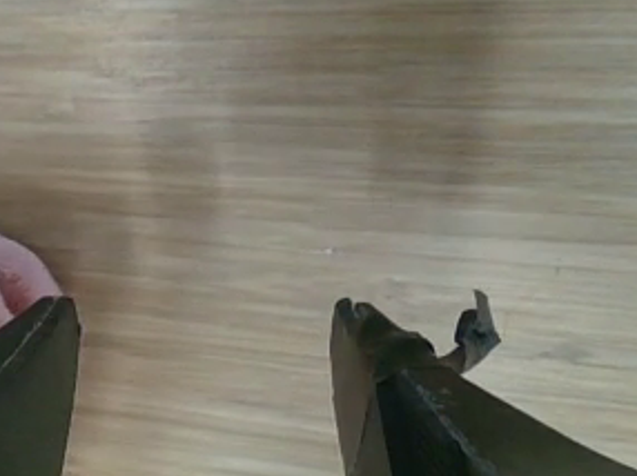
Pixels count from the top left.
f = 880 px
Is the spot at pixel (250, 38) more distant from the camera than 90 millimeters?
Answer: Yes.
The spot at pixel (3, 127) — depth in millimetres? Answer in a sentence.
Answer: The camera is separated from the spot at pixel (3, 127) by 182 millimeters.
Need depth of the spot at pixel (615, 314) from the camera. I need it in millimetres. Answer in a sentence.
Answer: The camera is separated from the spot at pixel (615, 314) by 173 millimeters.
